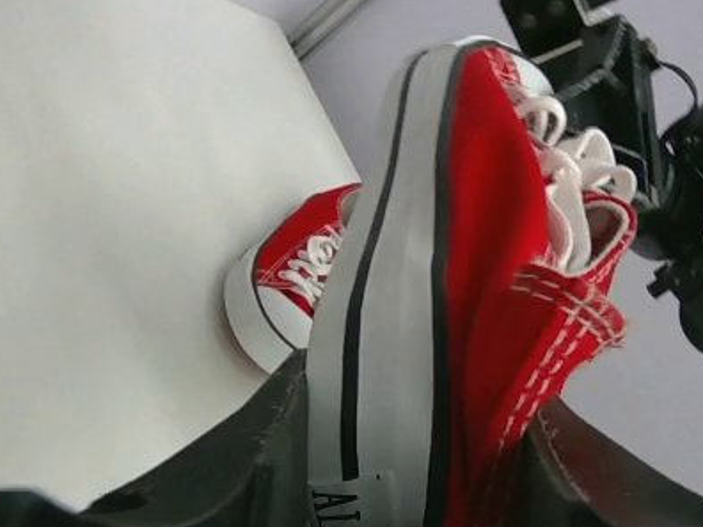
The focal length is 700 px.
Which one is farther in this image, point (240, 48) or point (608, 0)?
point (240, 48)

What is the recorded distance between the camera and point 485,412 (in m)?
0.12

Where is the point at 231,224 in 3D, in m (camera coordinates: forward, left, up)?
(0.600, 0.100, 0.033)

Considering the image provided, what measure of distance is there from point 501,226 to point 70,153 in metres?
0.43

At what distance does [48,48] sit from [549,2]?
376 mm

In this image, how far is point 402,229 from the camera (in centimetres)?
13.7

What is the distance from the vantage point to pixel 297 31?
94.4 centimetres

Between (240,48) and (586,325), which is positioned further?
(240,48)

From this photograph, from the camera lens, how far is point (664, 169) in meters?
0.34

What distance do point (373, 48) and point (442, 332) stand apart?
0.84 meters

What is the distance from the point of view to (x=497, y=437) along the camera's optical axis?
11.3 cm

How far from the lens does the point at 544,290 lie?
0.12 metres

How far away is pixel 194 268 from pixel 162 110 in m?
0.16

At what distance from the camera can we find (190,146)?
0.61 metres

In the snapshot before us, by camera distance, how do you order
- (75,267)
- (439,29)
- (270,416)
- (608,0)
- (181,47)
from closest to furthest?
1. (270,416)
2. (608,0)
3. (75,267)
4. (181,47)
5. (439,29)

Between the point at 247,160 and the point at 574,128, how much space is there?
415mm

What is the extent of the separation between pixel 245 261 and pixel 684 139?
327mm

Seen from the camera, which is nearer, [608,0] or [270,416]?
[270,416]

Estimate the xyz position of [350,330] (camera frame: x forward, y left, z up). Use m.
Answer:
(0.127, 0.000, -0.012)

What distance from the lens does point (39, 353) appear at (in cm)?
39.6

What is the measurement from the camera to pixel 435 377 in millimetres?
119

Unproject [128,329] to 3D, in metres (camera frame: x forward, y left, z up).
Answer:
(0.454, 0.141, -0.042)

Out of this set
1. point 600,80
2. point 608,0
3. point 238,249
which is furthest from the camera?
point 238,249
